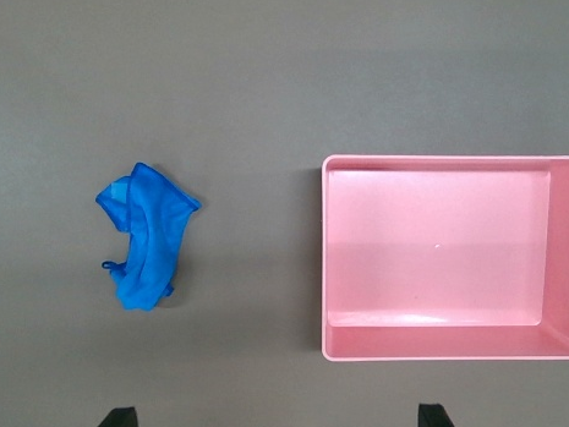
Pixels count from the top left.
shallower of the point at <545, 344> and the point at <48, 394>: point at <545, 344>
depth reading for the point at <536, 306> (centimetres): 62.6
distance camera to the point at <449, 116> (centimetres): 61.8
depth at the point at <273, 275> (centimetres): 64.6
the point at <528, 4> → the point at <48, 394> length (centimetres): 84.1
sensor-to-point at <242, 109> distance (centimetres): 63.4
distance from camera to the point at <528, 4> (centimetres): 60.4
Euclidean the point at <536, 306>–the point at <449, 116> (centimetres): 28.6
